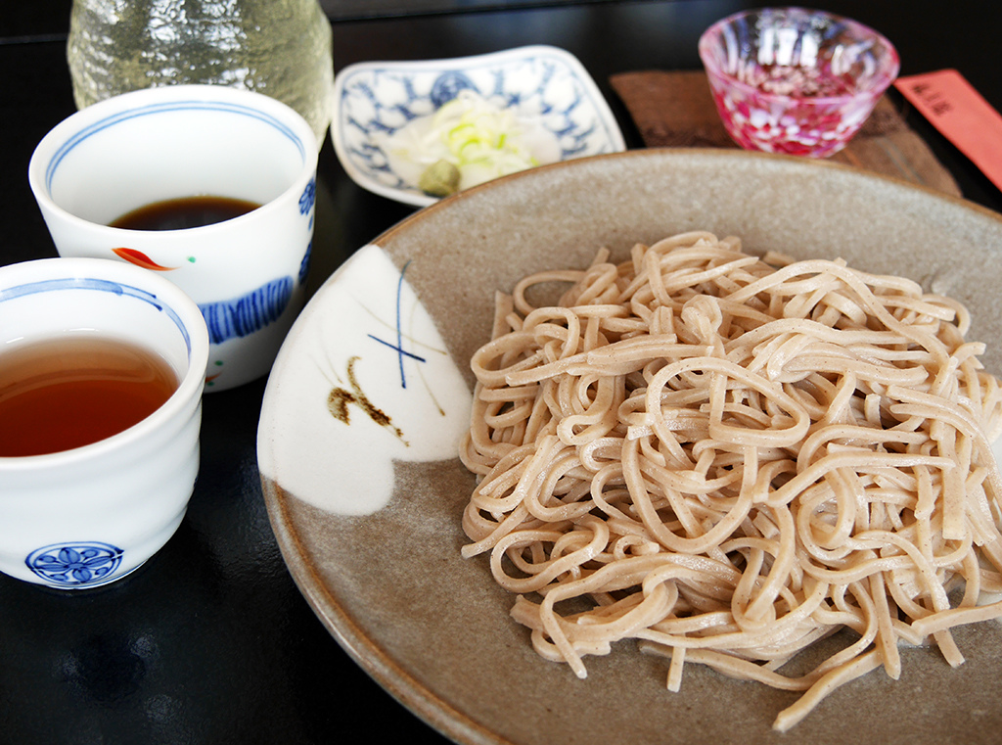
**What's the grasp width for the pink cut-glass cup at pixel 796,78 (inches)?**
It's about 2.7 inches across.

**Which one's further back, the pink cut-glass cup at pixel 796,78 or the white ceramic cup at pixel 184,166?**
My answer is the pink cut-glass cup.

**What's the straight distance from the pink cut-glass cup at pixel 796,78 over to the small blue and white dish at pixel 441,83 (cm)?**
It comes to 13.5 centimetres.

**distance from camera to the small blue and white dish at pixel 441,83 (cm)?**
It's 46.6 centimetres away.

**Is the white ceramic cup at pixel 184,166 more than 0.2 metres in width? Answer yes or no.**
No.

